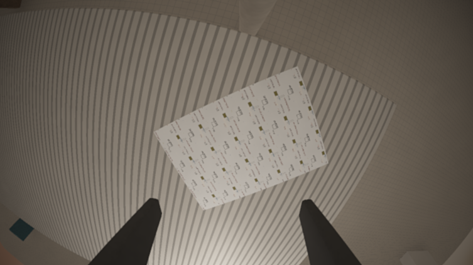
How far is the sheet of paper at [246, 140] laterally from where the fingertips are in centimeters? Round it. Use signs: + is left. -2
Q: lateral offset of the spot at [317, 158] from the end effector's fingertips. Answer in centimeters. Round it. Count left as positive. -17
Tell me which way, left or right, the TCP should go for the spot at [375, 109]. right
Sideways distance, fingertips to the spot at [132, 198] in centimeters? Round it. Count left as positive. 25
